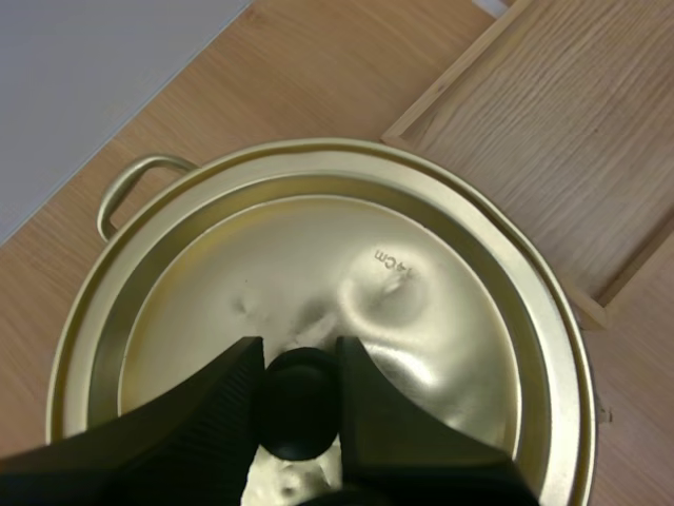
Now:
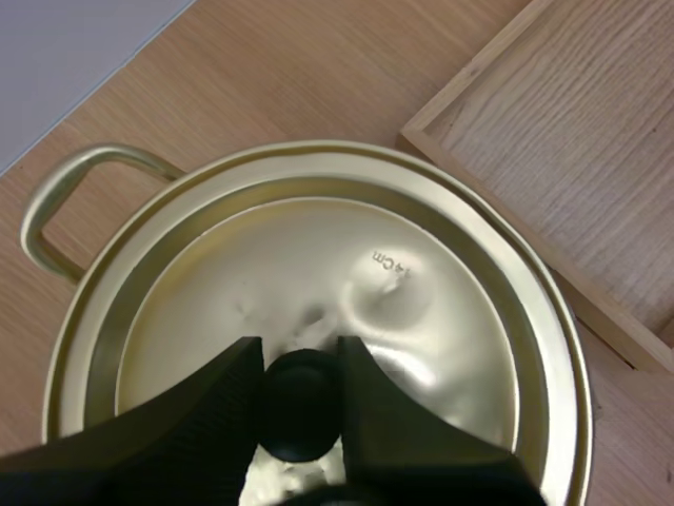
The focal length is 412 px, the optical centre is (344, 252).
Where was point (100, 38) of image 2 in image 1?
[140, 70]
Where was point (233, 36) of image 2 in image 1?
[246, 64]
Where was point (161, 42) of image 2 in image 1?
[189, 72]
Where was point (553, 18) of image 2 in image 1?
[510, 39]
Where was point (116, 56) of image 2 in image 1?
[153, 84]
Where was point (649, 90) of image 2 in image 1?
[592, 96]
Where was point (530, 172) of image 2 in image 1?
[491, 168]
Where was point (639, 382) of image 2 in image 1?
[587, 340]
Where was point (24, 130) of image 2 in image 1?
[83, 146]
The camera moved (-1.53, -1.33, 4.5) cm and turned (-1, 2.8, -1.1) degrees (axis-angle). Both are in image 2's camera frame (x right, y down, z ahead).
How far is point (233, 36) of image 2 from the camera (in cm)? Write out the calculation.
In image 1: (246, 64)
Lens distortion: small
Without the rotation = (246, 64) rotated by (1, -2.8, 1.1) degrees = (227, 51)
Disparity in y = 51 - 36 = 15 px
Pixels from centre = 51 - 252 = -201 px
Depth = (focal length × move down - pixels from centre × move ahead) / disparity = (412 × (-1.33) - (-201) × 4.5) / 15 = (-547.96 - (-904.5)) / 15 = 356.54 / 15 = 23.8 cm
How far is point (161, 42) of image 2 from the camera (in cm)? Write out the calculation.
In image 1: (189, 72)
Lens distortion: small
Without the rotation = (189, 72) rotated by (1, -2.8, 1.1) degrees = (168, 56)
Disparity in y = 56 - 42 = 14 px
Pixels from centre = 56 - 252 = -196 px
Depth = (focal length × move down - pixels from centre × move ahead) / disparity = (412 × (-1.33) - (-196) × 4.5) / 14 = (-547.96 - (-882)) / 14 = 334.04 / 14 = 23.9 cm
